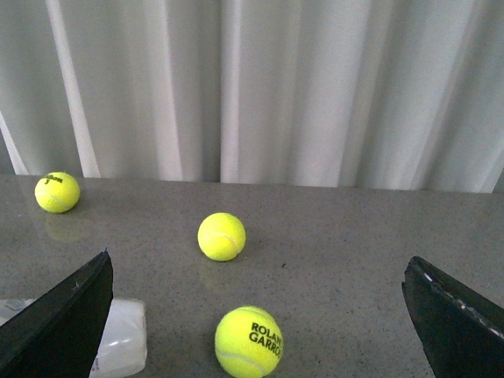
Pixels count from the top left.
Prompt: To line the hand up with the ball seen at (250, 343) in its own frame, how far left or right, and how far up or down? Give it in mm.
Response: Right 16 millimetres / down 221 millimetres.

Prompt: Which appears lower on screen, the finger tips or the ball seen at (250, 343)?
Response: The ball seen at (250, 343).

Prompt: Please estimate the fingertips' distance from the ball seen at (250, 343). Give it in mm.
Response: About 258 millimetres.

